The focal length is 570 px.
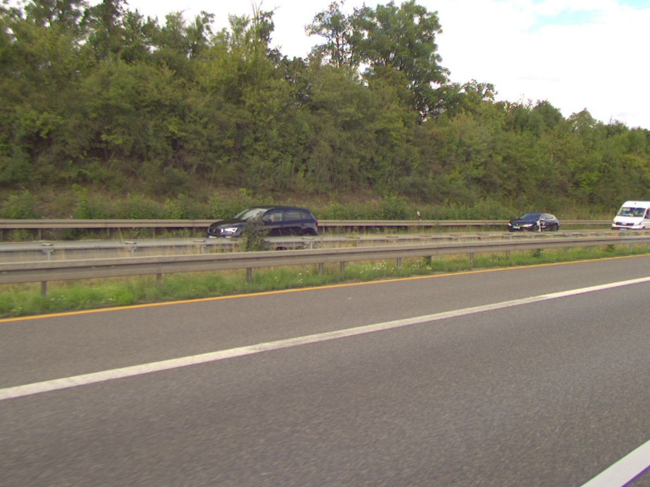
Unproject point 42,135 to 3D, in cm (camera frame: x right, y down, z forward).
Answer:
(-1175, -434, 2327)

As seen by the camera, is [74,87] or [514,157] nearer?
[74,87]

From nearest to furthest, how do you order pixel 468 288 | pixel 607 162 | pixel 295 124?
pixel 468 288
pixel 295 124
pixel 607 162

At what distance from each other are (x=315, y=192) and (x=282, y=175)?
9.42ft

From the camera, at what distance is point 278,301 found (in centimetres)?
998

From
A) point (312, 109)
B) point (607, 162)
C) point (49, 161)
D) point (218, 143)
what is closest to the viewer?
point (49, 161)

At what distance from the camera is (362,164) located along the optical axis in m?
37.2

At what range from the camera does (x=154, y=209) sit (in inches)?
970

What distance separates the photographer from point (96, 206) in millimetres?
22881

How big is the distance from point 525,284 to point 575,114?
61142mm

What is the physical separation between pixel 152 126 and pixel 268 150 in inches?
298

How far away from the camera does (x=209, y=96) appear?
1278 inches

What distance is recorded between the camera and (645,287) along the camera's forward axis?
12074mm

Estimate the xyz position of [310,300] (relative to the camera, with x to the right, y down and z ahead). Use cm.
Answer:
(-26, 95, 1003)

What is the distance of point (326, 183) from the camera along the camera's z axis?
34.4 metres

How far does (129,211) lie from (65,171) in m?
3.41

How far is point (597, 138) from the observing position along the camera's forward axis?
6754 centimetres

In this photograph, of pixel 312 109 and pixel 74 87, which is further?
pixel 312 109

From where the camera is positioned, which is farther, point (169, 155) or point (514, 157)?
point (514, 157)

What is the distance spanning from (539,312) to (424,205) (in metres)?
31.6

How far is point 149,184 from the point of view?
26.5m

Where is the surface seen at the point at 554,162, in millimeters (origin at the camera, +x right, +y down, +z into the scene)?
(22334, -7641, 56576)

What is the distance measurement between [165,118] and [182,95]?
2233 millimetres
